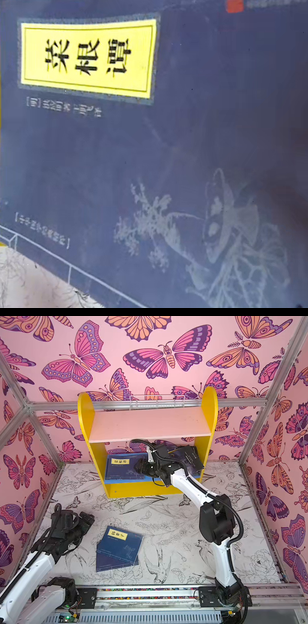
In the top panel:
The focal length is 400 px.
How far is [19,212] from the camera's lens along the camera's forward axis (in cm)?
24.2

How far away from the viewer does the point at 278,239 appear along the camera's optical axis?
13.3 centimetres

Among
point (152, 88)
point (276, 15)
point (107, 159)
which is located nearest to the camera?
point (276, 15)

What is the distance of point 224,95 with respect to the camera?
14.5 centimetres

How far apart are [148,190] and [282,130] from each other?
64 mm

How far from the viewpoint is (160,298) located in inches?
6.63

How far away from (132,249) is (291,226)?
7.3 centimetres

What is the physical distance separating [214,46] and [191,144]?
0.118 ft

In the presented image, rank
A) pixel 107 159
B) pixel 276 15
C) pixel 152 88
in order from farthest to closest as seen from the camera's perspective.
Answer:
pixel 107 159, pixel 152 88, pixel 276 15

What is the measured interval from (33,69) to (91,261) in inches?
4.00

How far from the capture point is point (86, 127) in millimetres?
197

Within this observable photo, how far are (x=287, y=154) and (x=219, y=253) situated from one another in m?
0.043

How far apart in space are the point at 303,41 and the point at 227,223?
0.064 metres

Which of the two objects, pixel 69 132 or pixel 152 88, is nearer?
pixel 152 88

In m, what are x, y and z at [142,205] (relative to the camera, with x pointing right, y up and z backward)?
(-0.004, -0.019, -0.174)

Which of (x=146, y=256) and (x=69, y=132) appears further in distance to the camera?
(x=69, y=132)

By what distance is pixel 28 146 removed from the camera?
231mm

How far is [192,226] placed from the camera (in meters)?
0.156

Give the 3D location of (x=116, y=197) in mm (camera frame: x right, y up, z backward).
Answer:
(-16, -17, -185)

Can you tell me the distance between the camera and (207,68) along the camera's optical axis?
0.150 meters

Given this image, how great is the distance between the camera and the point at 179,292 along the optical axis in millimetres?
162

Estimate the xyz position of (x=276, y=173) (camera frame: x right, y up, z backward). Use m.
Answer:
(0.041, -0.006, -0.133)
